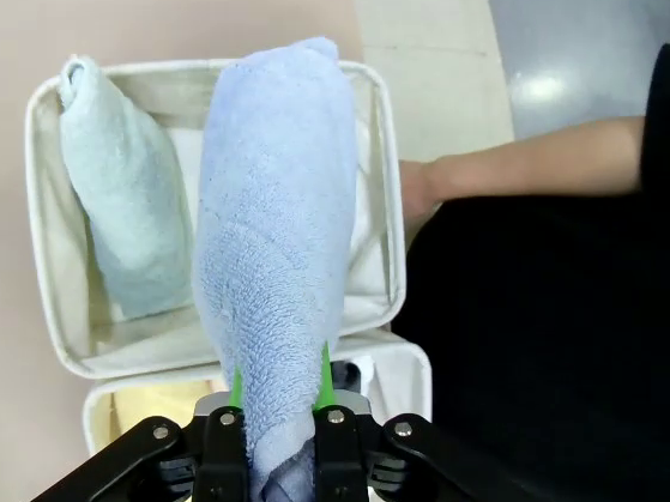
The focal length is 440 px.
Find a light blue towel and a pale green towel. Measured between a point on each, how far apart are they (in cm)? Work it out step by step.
Light blue towel: pixel (276, 245), depth ≈ 14.7 cm
Pale green towel: pixel (125, 200), depth ≈ 28.4 cm
Gap in the image plane ≈ 11.1 cm
Depth gap = 28.4 - 14.7 = 13.7 cm
Straight-line distance = √(gap in the image plane² + depth gap²) = √(11.1² + 13.7²) = 17.6 cm
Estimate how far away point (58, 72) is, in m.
0.380
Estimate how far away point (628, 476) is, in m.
0.212
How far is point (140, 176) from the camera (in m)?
0.285
